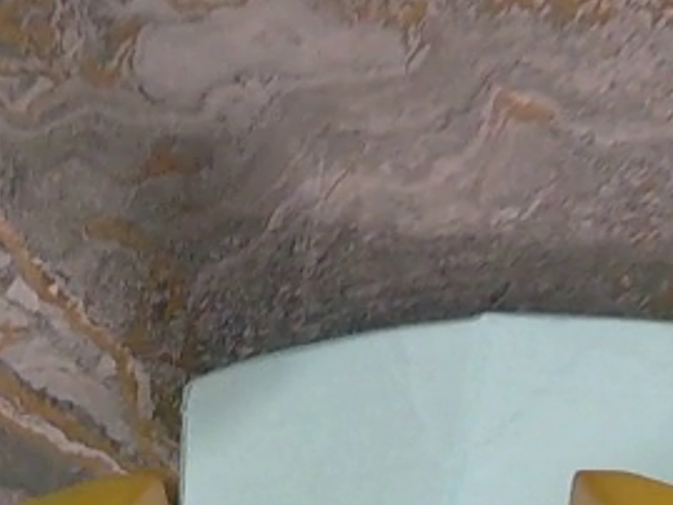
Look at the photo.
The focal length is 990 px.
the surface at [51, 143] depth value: 13.9 centimeters
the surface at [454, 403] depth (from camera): 14.5 centimeters
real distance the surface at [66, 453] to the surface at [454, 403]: 5.7 centimeters
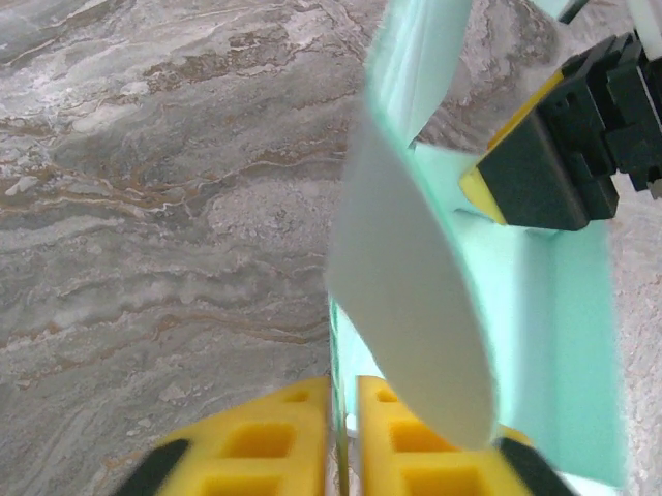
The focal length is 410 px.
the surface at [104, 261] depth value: 20.8 centimeters
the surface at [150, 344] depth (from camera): 19.3 centimeters
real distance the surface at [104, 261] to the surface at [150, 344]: 5.2 centimeters
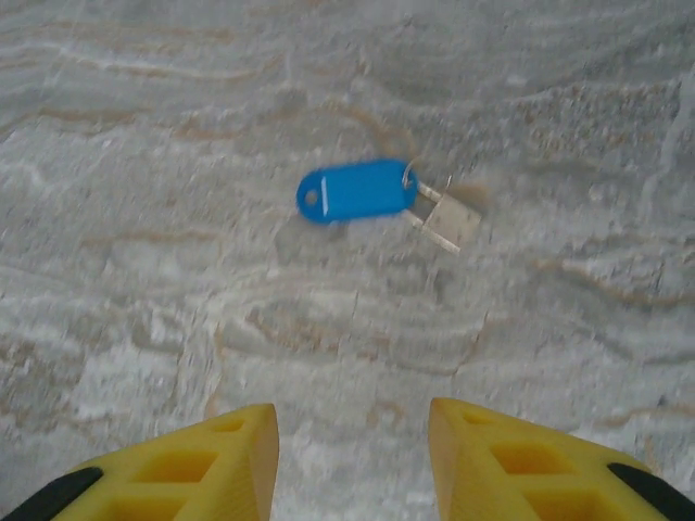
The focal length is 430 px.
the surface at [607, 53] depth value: 15.6 centimeters
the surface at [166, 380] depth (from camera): 18.6 centimeters
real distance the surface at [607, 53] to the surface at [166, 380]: 22.1 centimeters
